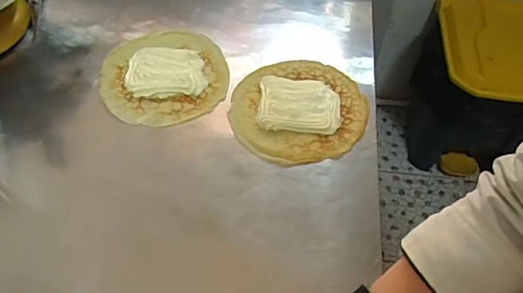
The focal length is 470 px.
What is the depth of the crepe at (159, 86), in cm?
66.6
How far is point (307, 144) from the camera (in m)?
0.631
